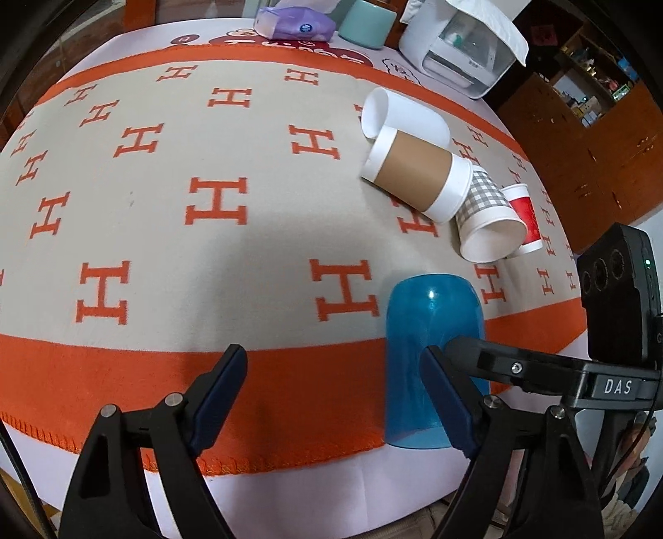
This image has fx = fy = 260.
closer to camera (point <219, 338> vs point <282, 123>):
point <219, 338>
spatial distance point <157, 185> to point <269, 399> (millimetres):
174
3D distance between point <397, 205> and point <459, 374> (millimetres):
173
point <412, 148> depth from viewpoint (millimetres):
175
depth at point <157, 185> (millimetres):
153
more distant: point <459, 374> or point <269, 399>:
point <269, 399>
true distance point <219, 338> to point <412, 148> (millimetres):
194
